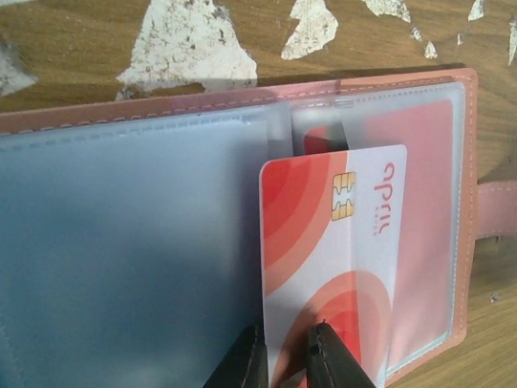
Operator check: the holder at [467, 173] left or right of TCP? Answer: right
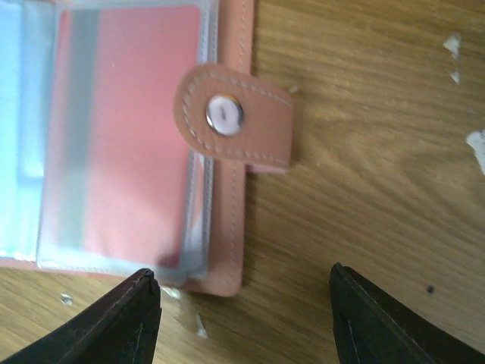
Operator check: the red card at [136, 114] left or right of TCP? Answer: left
